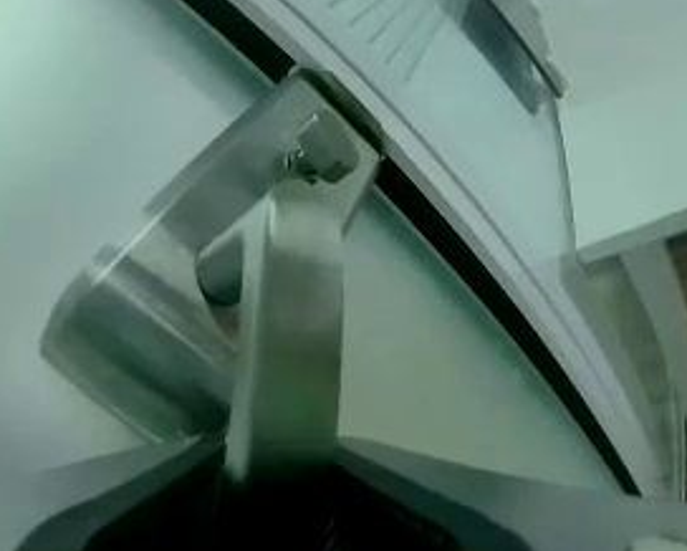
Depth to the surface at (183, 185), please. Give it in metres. 0.131 metres
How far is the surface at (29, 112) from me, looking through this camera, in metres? 0.106 metres
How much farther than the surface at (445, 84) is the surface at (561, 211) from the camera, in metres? 0.105 metres
